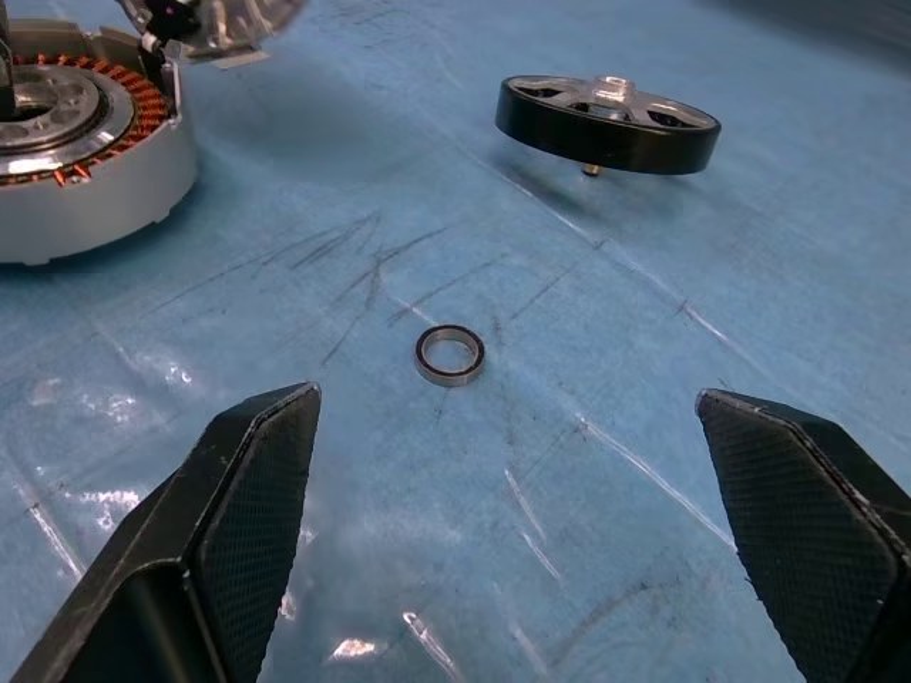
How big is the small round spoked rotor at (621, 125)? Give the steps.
Physical size ≈ 8.0 cm
Edges: (497, 124), (720, 127)
Size in pixels = √((720 - 497)² + (127 - 124)²) = 223 px
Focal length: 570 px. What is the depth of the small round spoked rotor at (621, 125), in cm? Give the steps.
Depth = focal length × physical size / size in pixels = 570 × 8.0 / 223 = 20.4 cm
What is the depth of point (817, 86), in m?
0.31
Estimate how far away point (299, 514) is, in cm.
9.1
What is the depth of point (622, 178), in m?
0.23
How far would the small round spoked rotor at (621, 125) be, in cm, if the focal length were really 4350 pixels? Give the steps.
Depth = focal length × physical size / size in pixels = 4350 × 8.0 / 223 = 156.1 cm
